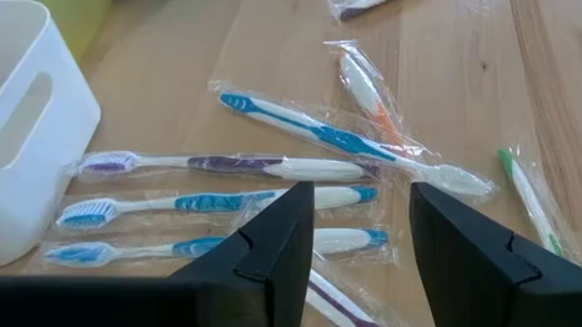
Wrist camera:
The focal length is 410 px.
For the fingers to point straight at the white bin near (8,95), how much horizontal and vertical travel is needed, in mm? A rough figure will do.
left 168, up 3
Say how far the tool tip is from the toothbrush near (451,179). Use mm. A rough figure will do.
142
Distance of the white bin from the lens, in mm? A rough figure will do.
200
